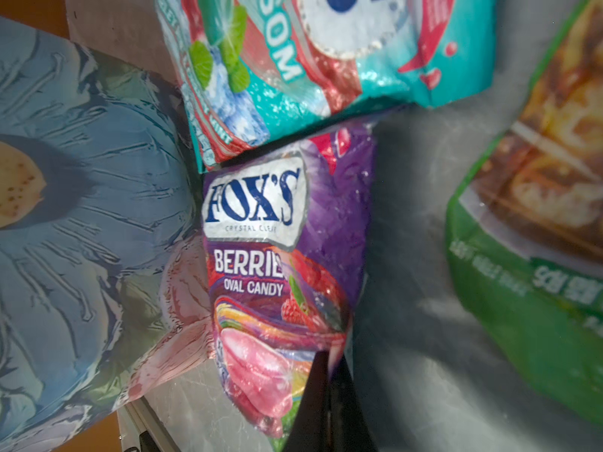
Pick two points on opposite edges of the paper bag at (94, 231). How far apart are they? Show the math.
Real size: about 18.8 cm
Edges: (94, 52), (94, 423)
Size in the image = 423 - 52 = 371 px
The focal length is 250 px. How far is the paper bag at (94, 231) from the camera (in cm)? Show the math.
Distance from the camera = focal length * real size / size in the image = 250 * 18.8 / 371 = 12.7 cm
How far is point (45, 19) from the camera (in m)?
0.44
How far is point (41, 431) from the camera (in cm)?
11.9
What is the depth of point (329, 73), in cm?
8.4
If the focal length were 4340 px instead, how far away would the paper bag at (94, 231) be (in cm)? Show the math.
Distance from the camera = focal length * real size / size in the image = 4340 * 18.8 / 371 = 219.9 cm
